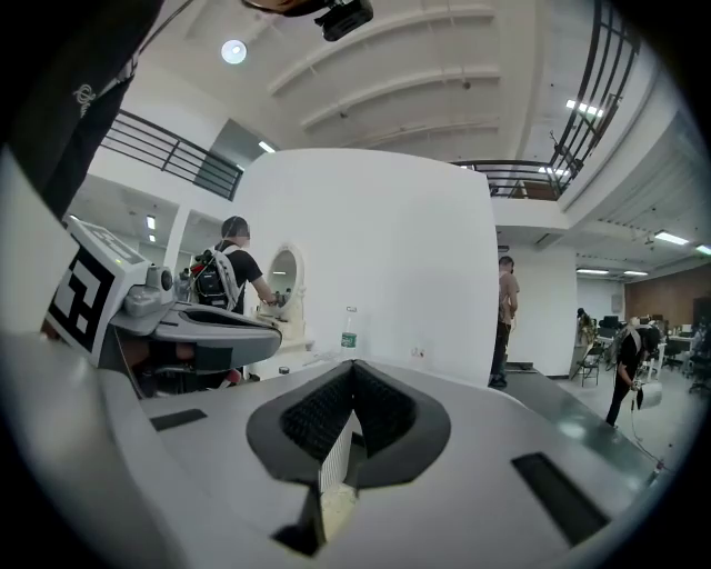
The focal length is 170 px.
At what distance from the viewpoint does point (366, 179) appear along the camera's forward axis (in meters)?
1.205

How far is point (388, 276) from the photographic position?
1.006 m

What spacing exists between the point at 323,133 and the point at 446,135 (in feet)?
11.328

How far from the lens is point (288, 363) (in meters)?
0.811

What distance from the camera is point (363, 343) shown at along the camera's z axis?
1000mm

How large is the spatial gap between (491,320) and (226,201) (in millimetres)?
3863

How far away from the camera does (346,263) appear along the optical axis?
46.17 inches

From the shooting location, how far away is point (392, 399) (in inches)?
2.84

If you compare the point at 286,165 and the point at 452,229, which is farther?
the point at 286,165

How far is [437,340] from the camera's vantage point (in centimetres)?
82.4

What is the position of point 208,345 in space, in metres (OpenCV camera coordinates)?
(-0.097, 0.042, 0.083)

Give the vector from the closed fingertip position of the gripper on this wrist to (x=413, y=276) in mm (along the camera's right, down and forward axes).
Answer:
(334, -82, 830)

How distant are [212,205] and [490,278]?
12.262ft

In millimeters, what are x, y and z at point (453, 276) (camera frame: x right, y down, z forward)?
(531, -28, 844)

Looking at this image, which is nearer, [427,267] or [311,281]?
[427,267]

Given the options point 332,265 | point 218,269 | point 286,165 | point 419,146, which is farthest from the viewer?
point 419,146

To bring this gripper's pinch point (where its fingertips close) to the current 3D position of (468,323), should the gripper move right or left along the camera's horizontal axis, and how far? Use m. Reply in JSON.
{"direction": "right", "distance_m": 0.595}

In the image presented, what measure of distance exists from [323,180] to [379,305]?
1268 millimetres

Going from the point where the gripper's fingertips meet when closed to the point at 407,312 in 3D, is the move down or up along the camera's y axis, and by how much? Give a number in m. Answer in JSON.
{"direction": "down", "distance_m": 0.128}

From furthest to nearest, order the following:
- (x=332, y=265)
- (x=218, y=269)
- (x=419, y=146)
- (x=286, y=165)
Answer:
1. (x=419, y=146)
2. (x=286, y=165)
3. (x=332, y=265)
4. (x=218, y=269)

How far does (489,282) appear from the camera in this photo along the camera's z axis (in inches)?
30.10

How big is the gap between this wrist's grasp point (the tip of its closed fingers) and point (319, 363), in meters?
0.819

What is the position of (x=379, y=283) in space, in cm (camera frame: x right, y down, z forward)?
(13.7, 1.7, 102.5)

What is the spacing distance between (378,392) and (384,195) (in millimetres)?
1242

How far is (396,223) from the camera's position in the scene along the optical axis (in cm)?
103.5

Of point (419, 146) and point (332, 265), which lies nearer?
point (332, 265)

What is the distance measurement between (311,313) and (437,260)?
3.178 ft
